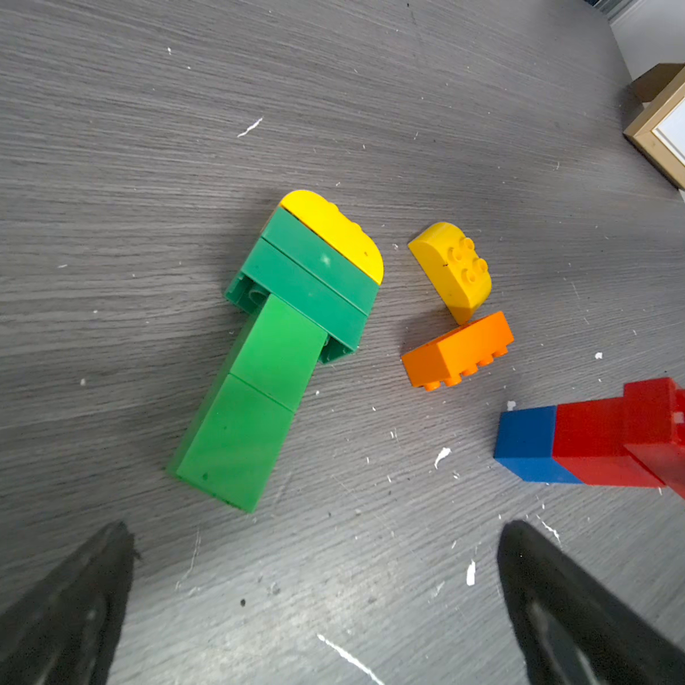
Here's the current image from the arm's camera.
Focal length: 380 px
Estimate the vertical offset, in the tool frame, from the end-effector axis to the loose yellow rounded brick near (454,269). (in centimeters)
Up by 1.0cm.
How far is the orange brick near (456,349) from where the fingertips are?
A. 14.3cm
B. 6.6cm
A. 14.3cm
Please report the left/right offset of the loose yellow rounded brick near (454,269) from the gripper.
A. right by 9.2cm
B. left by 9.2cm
A. right by 9.2cm
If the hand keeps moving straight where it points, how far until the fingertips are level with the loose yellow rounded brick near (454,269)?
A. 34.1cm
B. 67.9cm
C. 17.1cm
C. 17.1cm
